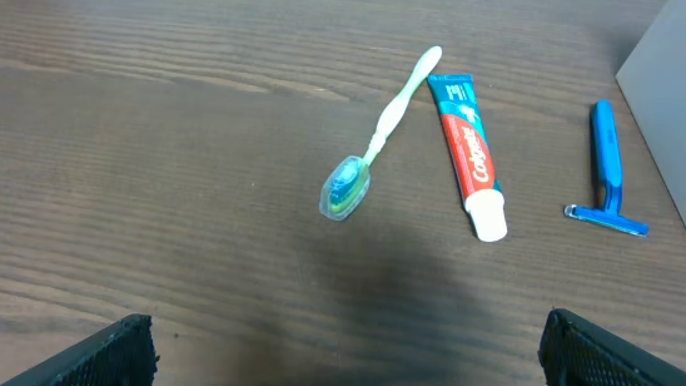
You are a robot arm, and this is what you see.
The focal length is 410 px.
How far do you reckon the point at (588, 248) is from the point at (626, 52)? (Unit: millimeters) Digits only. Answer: 218
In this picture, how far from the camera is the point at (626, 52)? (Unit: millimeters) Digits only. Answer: 349
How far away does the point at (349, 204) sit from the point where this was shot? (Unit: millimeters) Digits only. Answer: 240
